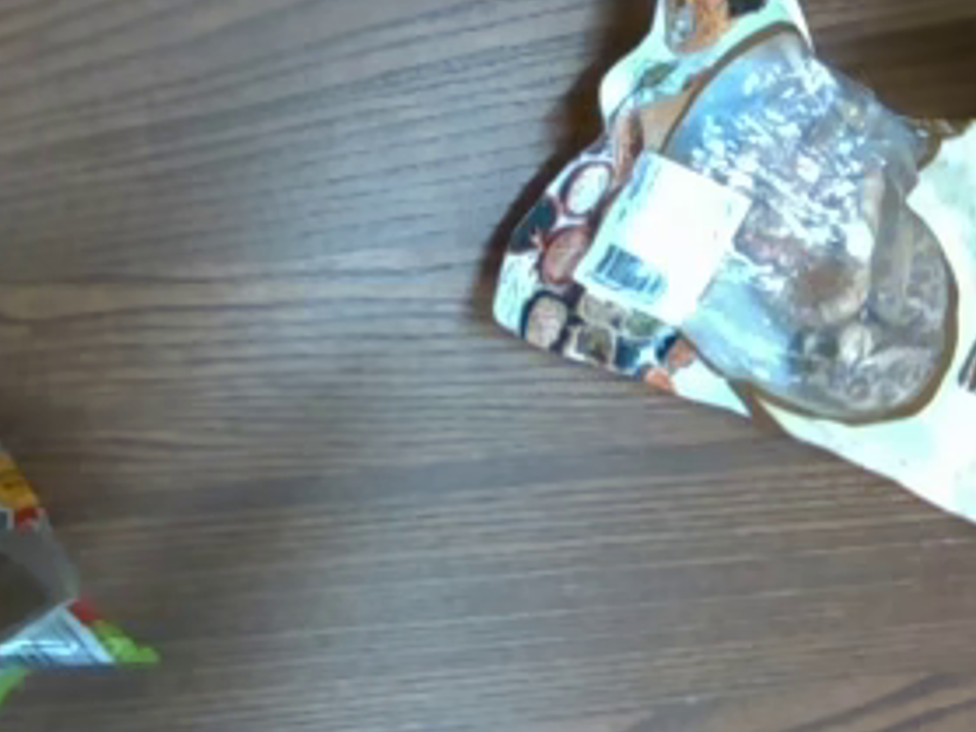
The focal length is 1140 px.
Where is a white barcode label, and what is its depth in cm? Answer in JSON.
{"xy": [652, 260], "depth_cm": 36.6}
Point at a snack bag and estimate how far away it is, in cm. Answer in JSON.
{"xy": [879, 278], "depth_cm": 37.3}
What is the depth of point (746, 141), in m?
0.36
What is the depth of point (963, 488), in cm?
40.6
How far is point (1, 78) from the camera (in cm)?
37.0
